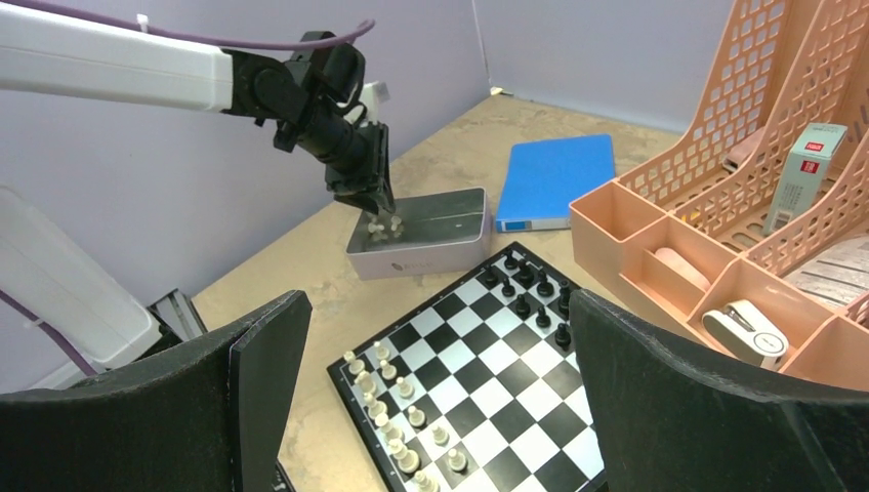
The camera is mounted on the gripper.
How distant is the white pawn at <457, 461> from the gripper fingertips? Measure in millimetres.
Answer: It's 295 millimetres.
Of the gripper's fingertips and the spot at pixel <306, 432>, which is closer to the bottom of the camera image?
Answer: The spot at pixel <306, 432> is closer to the bottom edge than the gripper's fingertips.
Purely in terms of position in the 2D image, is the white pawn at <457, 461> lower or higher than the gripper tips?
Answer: The white pawn at <457, 461> is lower in the 2D image.
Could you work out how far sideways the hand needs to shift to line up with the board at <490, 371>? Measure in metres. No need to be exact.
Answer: Should be 0.05 metres to the right.
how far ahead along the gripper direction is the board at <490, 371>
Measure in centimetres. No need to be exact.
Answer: Something like 11 centimetres.
